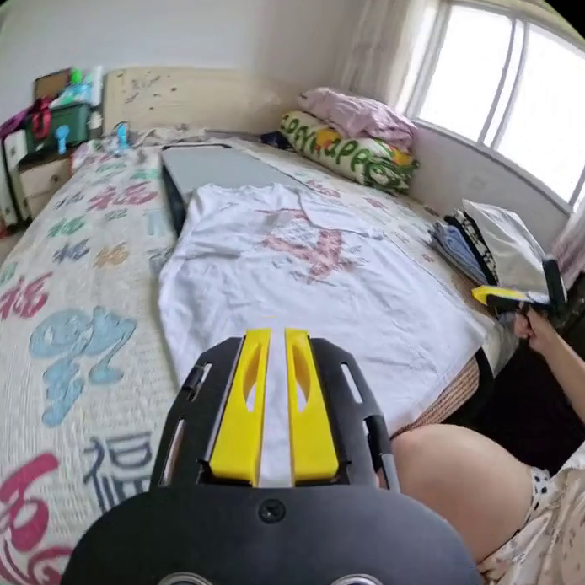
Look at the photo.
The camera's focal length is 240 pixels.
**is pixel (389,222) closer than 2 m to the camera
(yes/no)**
Yes.

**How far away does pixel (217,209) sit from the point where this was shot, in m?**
Close to 0.807 m.

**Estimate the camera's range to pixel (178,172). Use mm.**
About 1125 mm from the camera.

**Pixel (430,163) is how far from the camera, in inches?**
84.4 in or so.

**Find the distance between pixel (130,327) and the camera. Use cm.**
Depth: 40.0 cm.

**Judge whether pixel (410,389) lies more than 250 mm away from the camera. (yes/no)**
Yes.

